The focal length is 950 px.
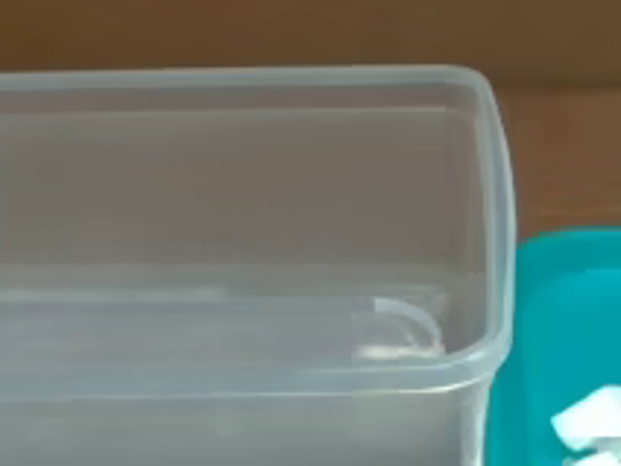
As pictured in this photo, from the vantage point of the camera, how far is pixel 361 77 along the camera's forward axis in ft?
1.180

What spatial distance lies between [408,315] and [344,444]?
0.549ft

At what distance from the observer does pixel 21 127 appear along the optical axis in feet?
1.313

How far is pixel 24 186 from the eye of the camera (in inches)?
16.43

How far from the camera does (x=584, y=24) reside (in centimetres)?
57.1

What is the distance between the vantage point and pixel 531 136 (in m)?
0.541

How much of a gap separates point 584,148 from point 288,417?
35.3 centimetres

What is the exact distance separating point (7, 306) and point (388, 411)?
0.266 meters

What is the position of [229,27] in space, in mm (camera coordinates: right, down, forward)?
(-49, -130, 616)

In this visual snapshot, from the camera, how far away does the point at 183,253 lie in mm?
426

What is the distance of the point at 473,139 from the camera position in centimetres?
33.6

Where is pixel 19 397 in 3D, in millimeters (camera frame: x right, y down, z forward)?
(-67, 39, 237)

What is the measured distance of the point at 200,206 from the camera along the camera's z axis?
0.408 metres

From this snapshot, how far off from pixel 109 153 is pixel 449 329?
0.154m

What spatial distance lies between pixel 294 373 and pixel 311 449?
0.071ft

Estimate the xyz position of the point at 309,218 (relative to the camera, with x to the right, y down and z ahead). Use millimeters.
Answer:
(1, -6, 402)

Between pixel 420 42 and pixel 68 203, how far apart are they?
0.268m

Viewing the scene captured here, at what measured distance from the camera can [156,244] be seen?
0.426 metres
